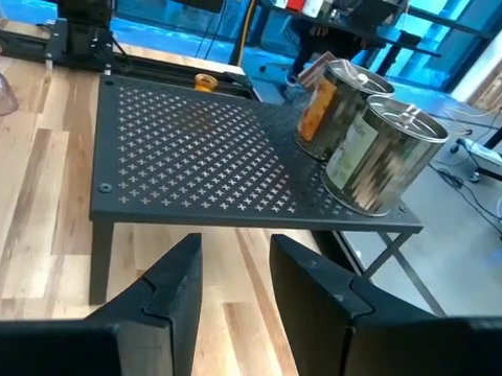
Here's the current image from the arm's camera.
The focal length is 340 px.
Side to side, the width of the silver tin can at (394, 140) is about 7 cm.
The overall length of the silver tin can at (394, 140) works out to 11 cm.
